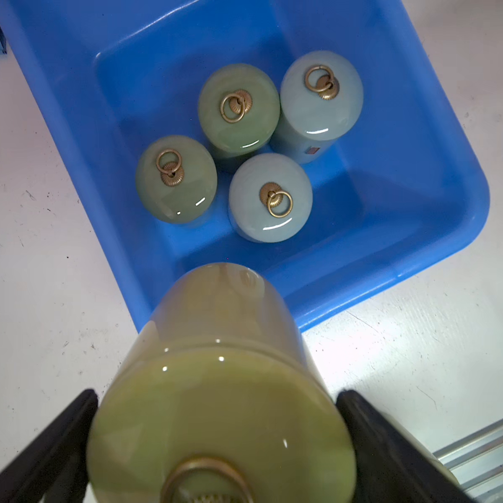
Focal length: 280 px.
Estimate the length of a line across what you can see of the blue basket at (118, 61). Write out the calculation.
Real size ≈ 30.5 cm
Edges: (79, 195), (419, 42)
Apparent size = √((419 − 79)² + (195 − 42)²) = 373 px
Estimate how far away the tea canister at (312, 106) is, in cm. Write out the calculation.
Real size ≈ 7.5 cm
Edges: (280, 97), (357, 120)
Apparent size = √((357 − 280)² + (120 − 97)²) = 80 px
Distance = focal length × real size ÷ apparent size = 280 × 7.5 ÷ 80 = 26.2 cm
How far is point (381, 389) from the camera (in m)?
0.35
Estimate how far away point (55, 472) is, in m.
0.07
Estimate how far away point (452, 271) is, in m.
0.35
